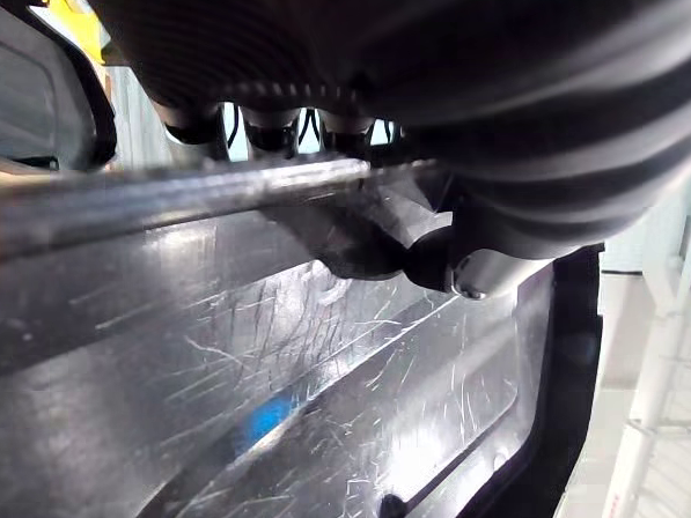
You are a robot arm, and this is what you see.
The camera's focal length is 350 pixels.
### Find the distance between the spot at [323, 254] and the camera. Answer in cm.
About 9.0 cm

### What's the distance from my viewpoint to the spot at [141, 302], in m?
About 0.064 m

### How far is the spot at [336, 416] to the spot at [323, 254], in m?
About 0.049 m

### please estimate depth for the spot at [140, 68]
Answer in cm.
About 6.8 cm

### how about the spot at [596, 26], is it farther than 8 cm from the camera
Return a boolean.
False

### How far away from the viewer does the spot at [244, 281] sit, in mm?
About 77 mm

